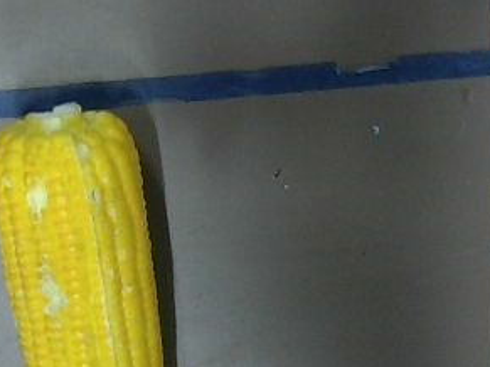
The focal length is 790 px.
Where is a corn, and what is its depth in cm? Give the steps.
Pixel: (66, 187)
Opposite edges: (21, 344), (156, 326)
Size in the image = √((156 - 21)² + (344 - 326)²) = 136 px
Physical size ≈ 4.1 cm
Distance = focal length · physical size / size in the image = 790 · 4.1 / 136 = 23.8 cm
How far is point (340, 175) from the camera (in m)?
0.261
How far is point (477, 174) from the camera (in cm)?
26.1
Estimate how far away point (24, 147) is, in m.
0.223
